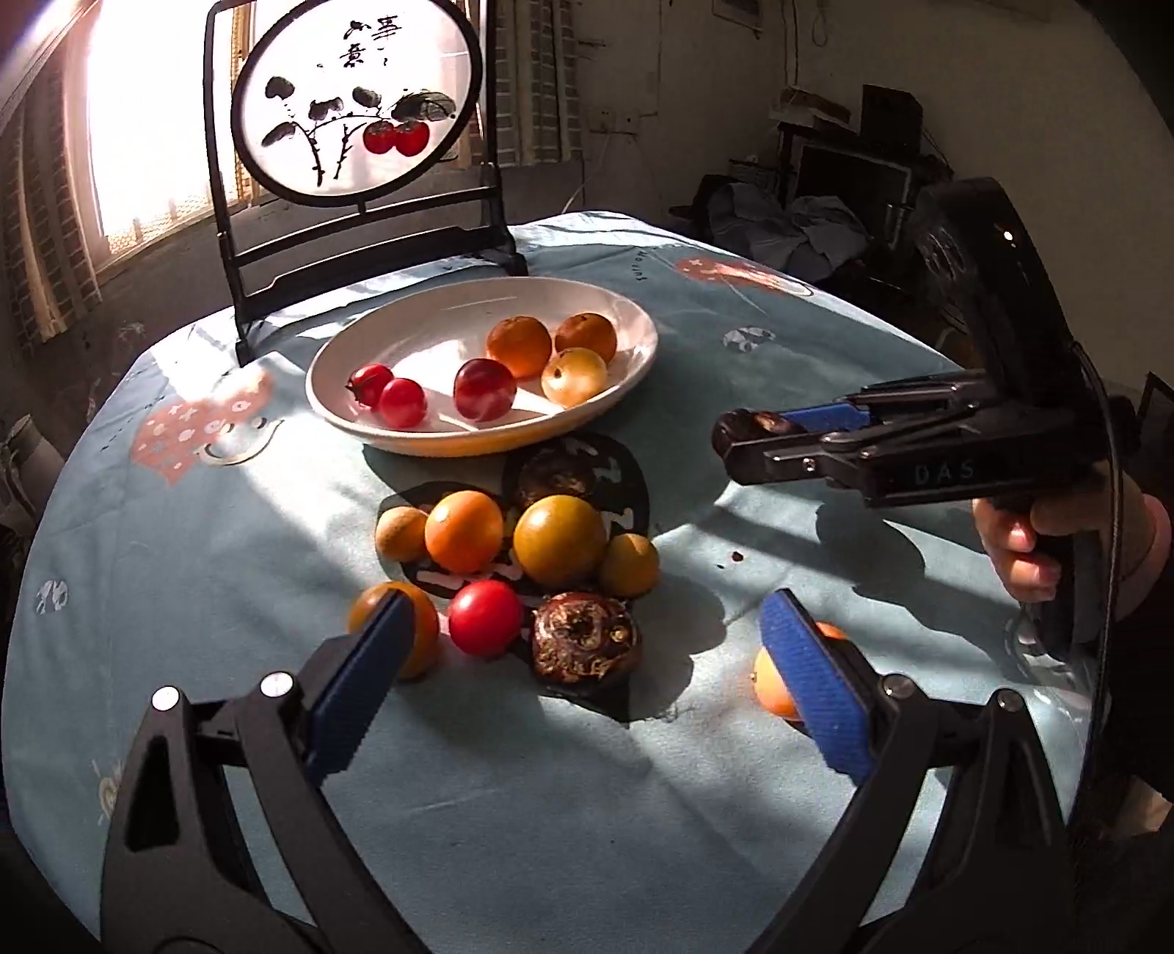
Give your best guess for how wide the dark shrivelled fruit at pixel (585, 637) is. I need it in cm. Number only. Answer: 4.0
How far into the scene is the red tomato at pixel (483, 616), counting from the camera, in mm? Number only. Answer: 158
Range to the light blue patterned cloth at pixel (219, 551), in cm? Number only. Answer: 19.0
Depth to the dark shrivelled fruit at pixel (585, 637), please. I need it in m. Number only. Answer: 0.154
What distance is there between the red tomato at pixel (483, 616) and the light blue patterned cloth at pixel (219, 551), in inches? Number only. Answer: 6.8
